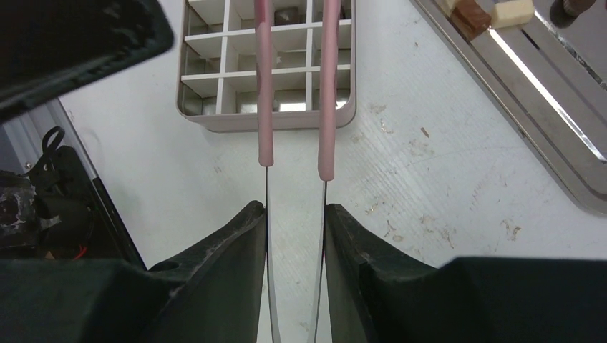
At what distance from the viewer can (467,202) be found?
30.4 centimetres

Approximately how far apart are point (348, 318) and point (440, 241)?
26.0 cm

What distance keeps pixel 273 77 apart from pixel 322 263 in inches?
7.82

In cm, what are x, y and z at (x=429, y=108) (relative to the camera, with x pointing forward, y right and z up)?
(32.3, 13.3, 6.6)

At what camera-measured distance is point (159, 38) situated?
69mm

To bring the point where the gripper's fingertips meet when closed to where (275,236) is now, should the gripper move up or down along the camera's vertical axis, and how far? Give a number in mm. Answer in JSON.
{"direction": "down", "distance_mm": 53}

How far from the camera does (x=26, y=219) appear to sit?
0.284 m

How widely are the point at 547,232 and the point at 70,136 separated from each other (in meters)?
0.563

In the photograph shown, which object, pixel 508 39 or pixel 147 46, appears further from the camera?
pixel 508 39

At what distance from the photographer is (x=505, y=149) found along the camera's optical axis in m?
0.303

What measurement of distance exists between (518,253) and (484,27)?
0.227 meters

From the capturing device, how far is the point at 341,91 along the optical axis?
33.8 centimetres

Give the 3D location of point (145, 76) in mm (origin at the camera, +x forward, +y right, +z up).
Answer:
(401, -202, 123)

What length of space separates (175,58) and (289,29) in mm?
172

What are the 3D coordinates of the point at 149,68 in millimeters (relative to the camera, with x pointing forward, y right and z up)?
(401, -198, 134)

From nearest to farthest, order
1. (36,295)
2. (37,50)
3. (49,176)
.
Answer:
1. (36,295)
2. (37,50)
3. (49,176)

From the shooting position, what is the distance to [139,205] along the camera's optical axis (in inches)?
14.87

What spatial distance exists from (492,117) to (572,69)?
0.087 m

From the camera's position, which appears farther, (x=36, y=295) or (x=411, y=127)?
(x=411, y=127)

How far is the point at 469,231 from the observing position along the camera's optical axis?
300mm

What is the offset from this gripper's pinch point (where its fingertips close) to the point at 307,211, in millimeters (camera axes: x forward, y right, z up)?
(186, 10, -25)

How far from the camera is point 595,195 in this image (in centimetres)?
27.8

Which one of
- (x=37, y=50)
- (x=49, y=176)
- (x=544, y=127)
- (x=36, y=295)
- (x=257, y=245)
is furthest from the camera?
(x=49, y=176)

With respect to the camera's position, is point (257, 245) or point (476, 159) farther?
point (476, 159)

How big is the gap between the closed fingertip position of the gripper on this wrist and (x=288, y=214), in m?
0.192

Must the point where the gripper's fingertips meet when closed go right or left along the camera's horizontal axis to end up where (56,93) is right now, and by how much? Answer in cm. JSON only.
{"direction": "left", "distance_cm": 4.9}

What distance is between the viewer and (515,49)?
1.025 feet
